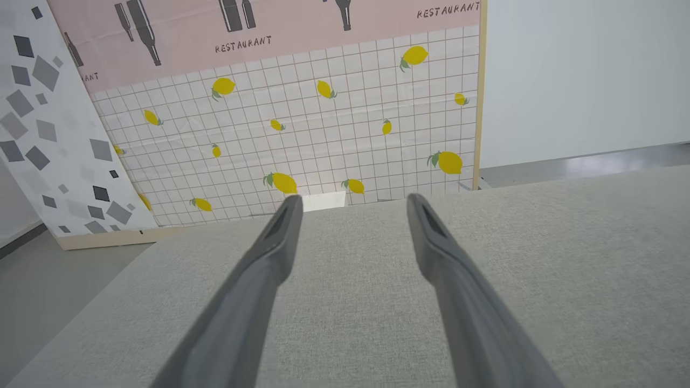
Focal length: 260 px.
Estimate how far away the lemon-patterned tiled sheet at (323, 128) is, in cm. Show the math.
True size ≈ 124.6 cm
Opposite edges: (120, 157), (476, 107)
Size in the image = √((476 − 120)² + (157 − 107)²) = 359 px
Depth = focal length × true size / size in the image = 260 × 124.6 / 359 = 90.2 cm
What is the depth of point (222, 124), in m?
0.870
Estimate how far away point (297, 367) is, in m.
0.207
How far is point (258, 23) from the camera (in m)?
0.738
